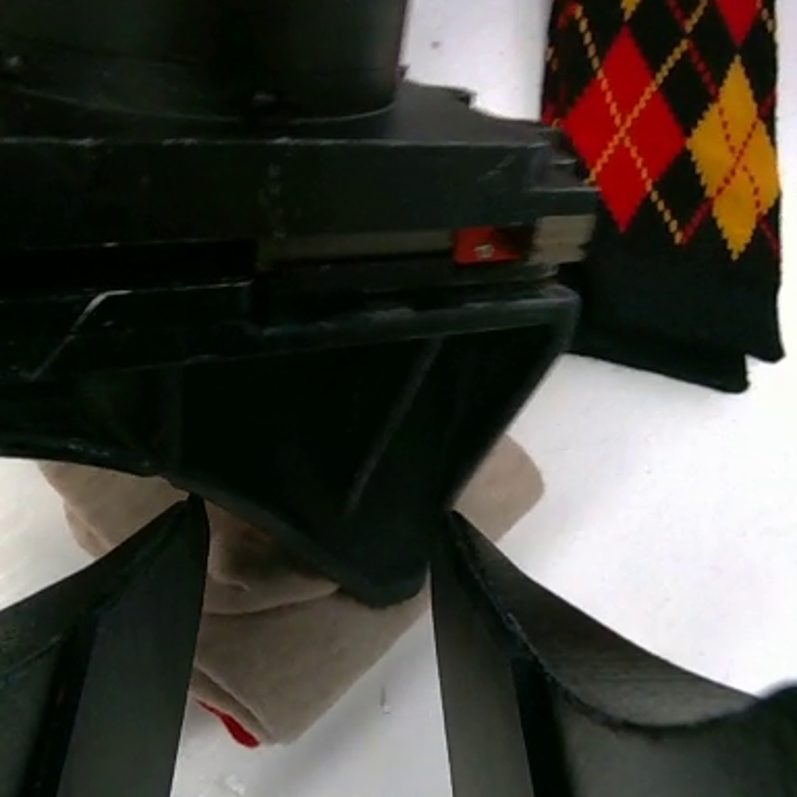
Question: How far is the black-orange argyle sock at (x=658, y=90) from me, looking through this camera? Answer in a sentence.
Answer: From the viewpoint of this photo, the black-orange argyle sock at (x=658, y=90) is 8.8 inches away.

Question: How much distance separates the camera from the beige sock at (x=285, y=642)? Answer in a sentence.
Answer: The z-distance from the camera to the beige sock at (x=285, y=642) is 6.2 inches.

Question: how much left or right till im lined up with the black-orange argyle sock at (x=658, y=90)
Answer in a sentence.
Answer: Measured left/right from the fingertips, the black-orange argyle sock at (x=658, y=90) sits 3.5 inches to the right.

